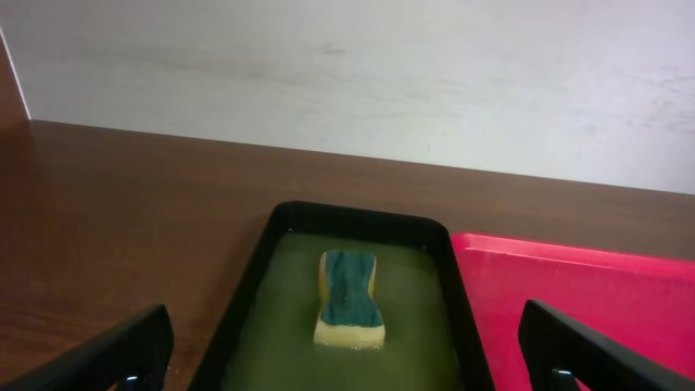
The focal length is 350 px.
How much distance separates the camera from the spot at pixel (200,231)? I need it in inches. 15.4 inches
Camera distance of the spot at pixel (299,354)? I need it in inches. 10.6 inches
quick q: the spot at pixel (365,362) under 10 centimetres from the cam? no
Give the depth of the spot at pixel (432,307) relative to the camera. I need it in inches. 12.9 inches
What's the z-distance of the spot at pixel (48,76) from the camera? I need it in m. 0.570 metres
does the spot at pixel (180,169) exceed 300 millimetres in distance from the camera yes
